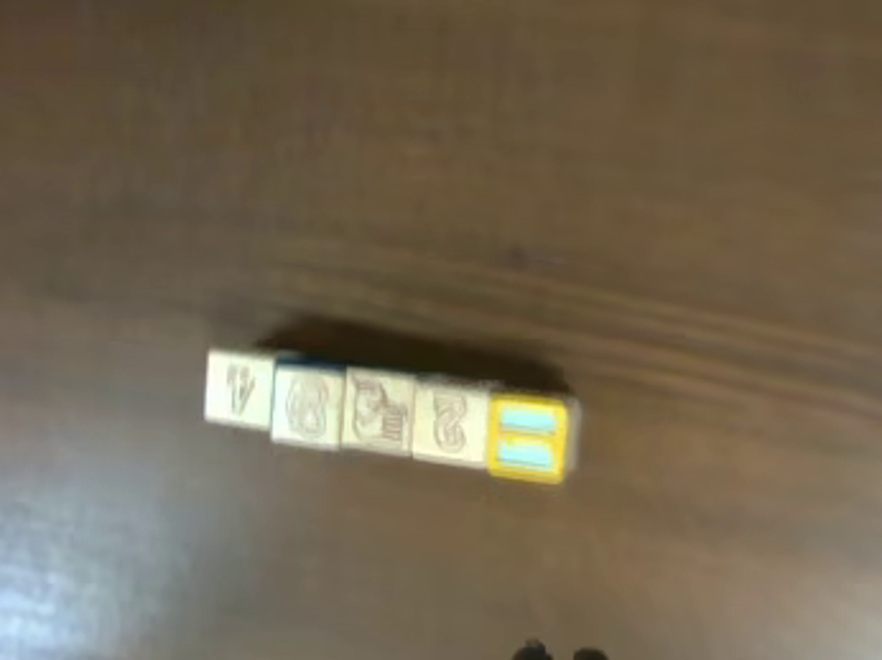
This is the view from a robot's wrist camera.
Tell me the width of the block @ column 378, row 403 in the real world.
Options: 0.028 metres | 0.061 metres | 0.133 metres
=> 0.028 metres
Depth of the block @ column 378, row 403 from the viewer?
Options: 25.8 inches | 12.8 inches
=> 12.8 inches
